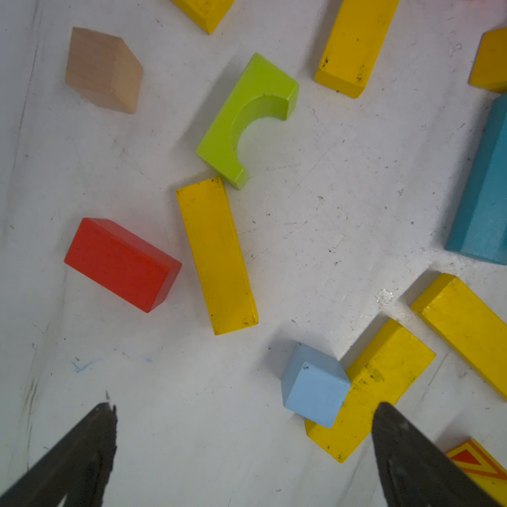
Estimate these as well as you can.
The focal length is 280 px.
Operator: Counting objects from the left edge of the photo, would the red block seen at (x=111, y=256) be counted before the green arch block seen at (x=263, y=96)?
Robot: yes
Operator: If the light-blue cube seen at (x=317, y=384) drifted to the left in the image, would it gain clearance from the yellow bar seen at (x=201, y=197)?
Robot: no
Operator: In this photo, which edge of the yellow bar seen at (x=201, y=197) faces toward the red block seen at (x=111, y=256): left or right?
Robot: left
